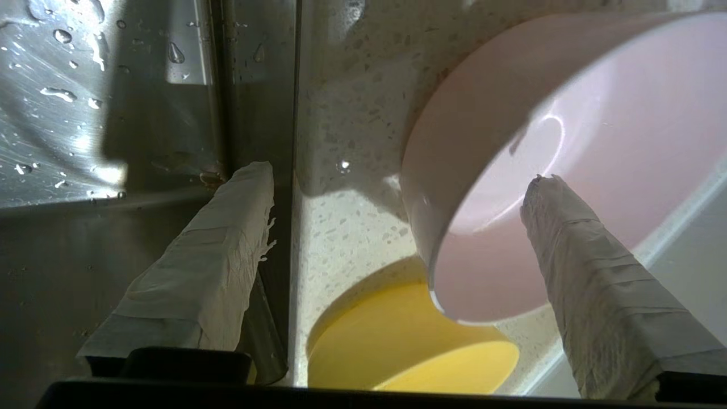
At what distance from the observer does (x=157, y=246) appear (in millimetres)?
327

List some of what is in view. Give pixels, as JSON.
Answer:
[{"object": "pale pink bowl", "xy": [568, 141]}, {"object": "speckled counter", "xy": [340, 227]}, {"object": "yellow bowl", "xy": [397, 340]}]

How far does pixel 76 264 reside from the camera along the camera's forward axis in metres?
0.299

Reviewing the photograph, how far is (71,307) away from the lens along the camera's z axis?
0.279 m

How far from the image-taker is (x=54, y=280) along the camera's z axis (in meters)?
0.287

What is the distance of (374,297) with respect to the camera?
0.630 feet

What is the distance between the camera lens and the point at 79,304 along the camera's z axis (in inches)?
11.10

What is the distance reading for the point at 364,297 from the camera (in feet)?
0.627

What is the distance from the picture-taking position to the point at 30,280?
282mm
